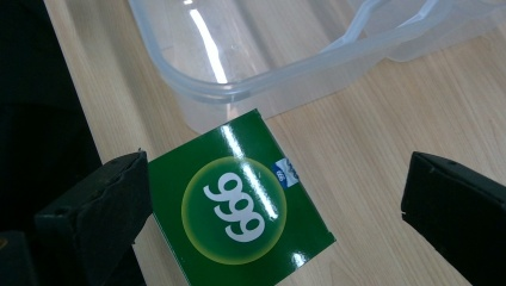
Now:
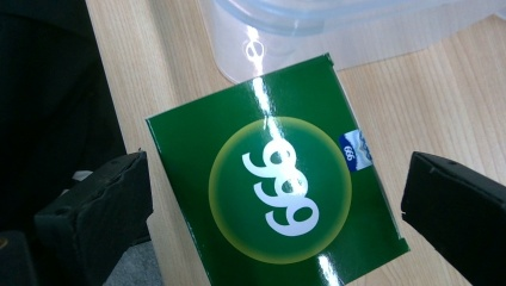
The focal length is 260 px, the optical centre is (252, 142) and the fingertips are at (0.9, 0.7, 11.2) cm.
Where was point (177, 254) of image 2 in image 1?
out of view
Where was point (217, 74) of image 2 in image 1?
[185, 128]
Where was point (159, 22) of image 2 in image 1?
[134, 94]
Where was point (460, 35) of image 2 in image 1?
[370, 74]
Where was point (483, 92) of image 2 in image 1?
[398, 114]
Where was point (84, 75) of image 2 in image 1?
[73, 141]
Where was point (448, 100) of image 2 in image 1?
[372, 124]
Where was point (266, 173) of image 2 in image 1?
[222, 198]
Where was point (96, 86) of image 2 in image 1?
[83, 148]
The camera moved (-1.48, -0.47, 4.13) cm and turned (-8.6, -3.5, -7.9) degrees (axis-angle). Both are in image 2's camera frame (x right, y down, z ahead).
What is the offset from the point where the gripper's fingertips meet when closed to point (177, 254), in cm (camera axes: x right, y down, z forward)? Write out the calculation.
Same point in image 1: out of view, so can't triangulate
Depth ≈ 16.6 cm
Right of the camera = (x − centre x) × depth / focal length = (177 − 252) × 16.6 / 260 = -4.8 cm
Down from the camera = (y − centre y) × depth / focal length = (254 − 142) × 16.6 / 260 = 7.2 cm
Offset = (right, down, depth) − fingertips = (-4.8, 7.2, 16.6) − (0.9, 0.7, 11.2) = (-5.7, 6.5, 5.4) cm
Would the fingertips close on that exact spot? no
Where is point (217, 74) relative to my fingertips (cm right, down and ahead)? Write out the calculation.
Same point in image 1: (185, 128)
Lens distortion: small, but the parallax is too slight for a reliable depth
Depth ≈ 17.8 cm
Right of the camera = (x − centre x) × depth / focal length = (217 − 252) × 17.8 / 260 = -2.4 cm
Down from the camera = (y − centre y) × depth / focal length = (74 − 142) × 17.8 / 260 = -4.7 cm
Offset = (right, down, depth) − fingertips = (-2.4, -4.7, 17.8) − (0.9, 0.7, 11.2) = (-3.3, -5.4, 6.6) cm
Would the fingertips close on that exact spot? no
